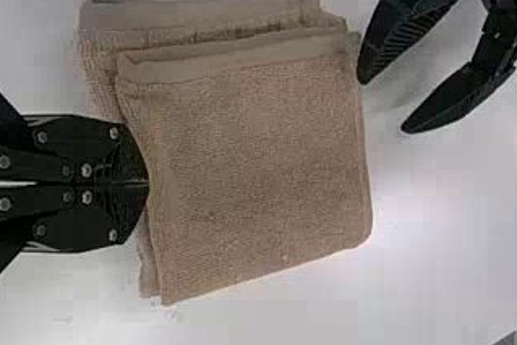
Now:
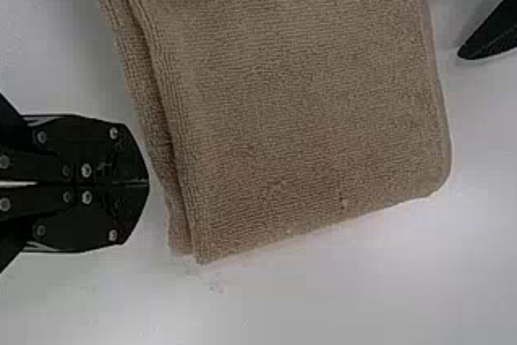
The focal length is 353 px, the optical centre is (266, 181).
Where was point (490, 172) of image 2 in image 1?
[410, 225]
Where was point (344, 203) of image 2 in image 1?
[284, 257]
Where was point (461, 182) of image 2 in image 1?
[386, 232]
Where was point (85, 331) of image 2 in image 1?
out of view
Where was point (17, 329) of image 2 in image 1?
out of view
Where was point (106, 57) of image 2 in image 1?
hidden
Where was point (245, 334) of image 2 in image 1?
out of view
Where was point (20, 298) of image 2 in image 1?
[2, 331]
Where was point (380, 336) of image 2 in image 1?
out of view
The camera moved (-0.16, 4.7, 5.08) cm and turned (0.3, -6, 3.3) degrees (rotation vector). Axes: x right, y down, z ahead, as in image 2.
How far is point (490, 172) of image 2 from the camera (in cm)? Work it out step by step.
In image 1: (410, 225)
Lens distortion: small
Corrected for the turn = (410, 225) rotated by (-0.3, 6, -3.3) degrees = (458, 219)
Disparity in y = 219 - 172 = 47 px
Pixels from centre = 219 - 181 = 38 px
Depth = (focal length * move down - pixels from centre * move ahead) / disparity = (353 * 4.7 - 38 * 5.08) / 47 = (1659.1 - 193.04) / 47 = 1466.06 / 47 = 31.2 cm
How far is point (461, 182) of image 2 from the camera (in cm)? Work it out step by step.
In image 1: (386, 232)
Lens distortion: small
Corrected for the turn = (386, 232) rotated by (-0.3, 6, -3.3) degrees = (432, 228)
Disparity in y = 228 - 182 = 46 px
Pixels from centre = 228 - 181 = 47 px
Depth = (focal length * move down - pixels from centre * move ahead) / disparity = (353 * 4.7 - 47 * 5.08) / 46 = (1659.1 - 238.76) / 46 = 1420.34 / 46 = 30.9 cm
